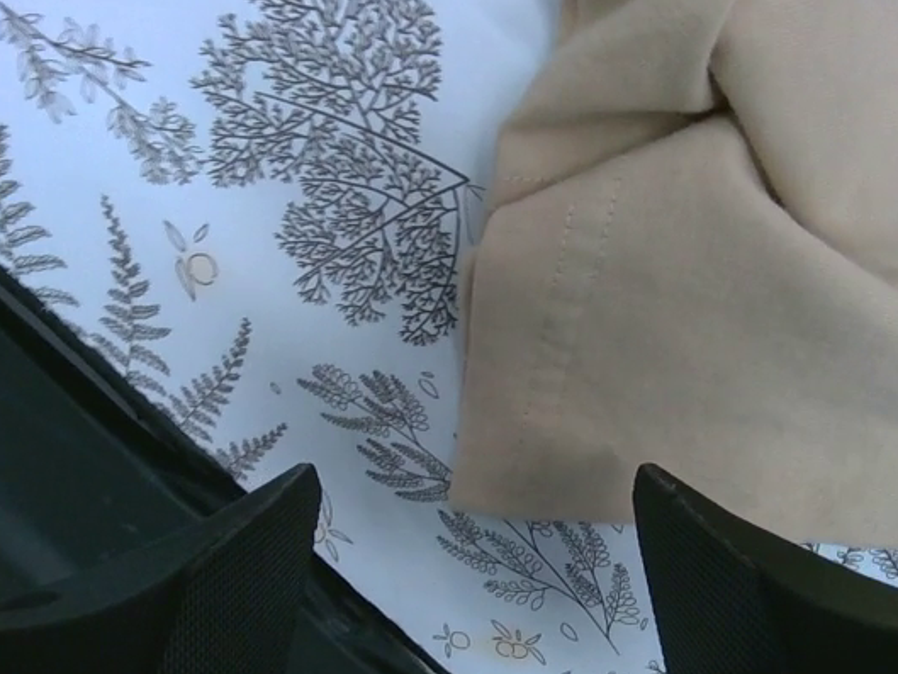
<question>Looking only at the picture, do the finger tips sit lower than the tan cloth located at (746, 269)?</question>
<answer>Yes.</answer>
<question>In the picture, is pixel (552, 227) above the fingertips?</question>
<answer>Yes.</answer>
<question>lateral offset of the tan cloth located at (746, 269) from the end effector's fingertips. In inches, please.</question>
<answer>Seen from the wrist camera, the tan cloth located at (746, 269) is offset from the fingertips by 2 inches to the right.</answer>
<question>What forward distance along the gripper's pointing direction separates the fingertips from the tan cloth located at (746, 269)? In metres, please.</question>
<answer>The tan cloth located at (746, 269) lies ahead of the gripper tips, along the gripper axis, by 0.03 metres.</answer>
